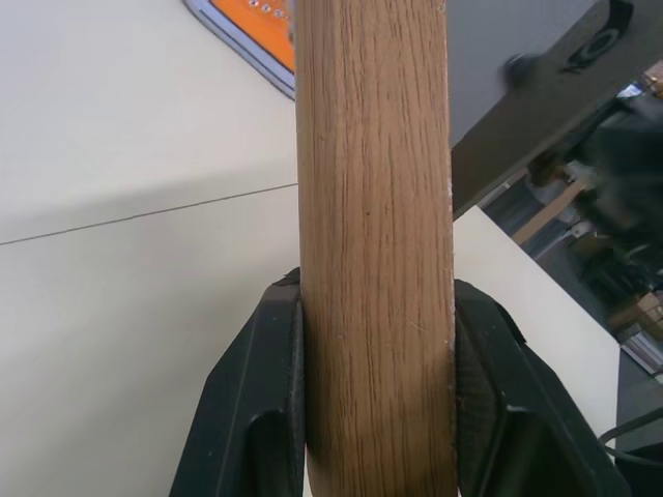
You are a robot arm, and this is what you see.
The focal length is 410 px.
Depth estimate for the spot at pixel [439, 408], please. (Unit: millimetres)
Approximately 71 millimetres.
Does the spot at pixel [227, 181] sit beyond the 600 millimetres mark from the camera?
no
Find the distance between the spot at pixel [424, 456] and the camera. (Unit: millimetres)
Its depth is about 71 millimetres.
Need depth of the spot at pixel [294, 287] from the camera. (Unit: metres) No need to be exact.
Somewhere near 0.09 metres.
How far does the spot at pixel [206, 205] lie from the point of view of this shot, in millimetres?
The depth is 306 millimetres.
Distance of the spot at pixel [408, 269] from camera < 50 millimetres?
no
